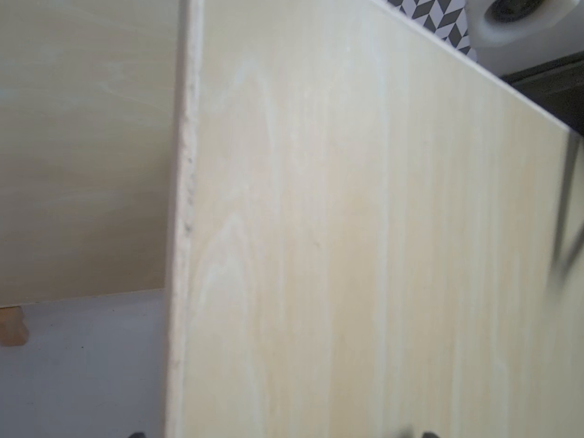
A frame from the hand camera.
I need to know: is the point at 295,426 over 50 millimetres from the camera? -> Yes
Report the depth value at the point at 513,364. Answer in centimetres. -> 12.8 centimetres
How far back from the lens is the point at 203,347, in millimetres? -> 59 millimetres
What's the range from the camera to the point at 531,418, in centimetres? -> 13.9 centimetres
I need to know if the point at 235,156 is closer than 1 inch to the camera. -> No
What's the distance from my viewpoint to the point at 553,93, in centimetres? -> 16.7 centimetres
